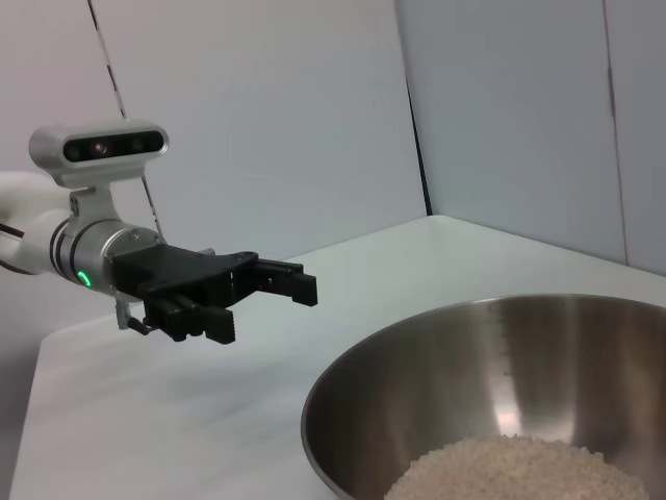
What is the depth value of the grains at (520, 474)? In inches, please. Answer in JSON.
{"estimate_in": 14.7}
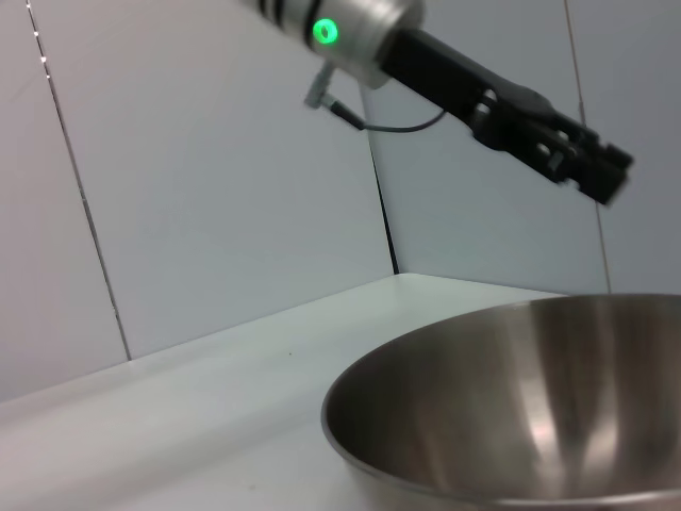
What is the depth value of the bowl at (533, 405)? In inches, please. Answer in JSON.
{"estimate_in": 14.7}
